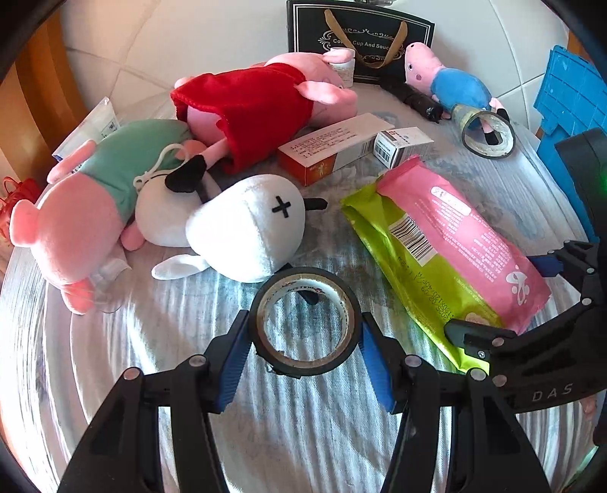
The point at (352, 437) sits 10.3 cm from the camera.
Relative to the camera, the point at (316, 455) sits at a depth of 9.7 cm.
The distance from the camera to the point at (224, 232) is 11.8 cm.
The point at (294, 226) sits 12.7 cm from the camera.
Looking through the camera, the point at (345, 384) is about 12.0 cm away.
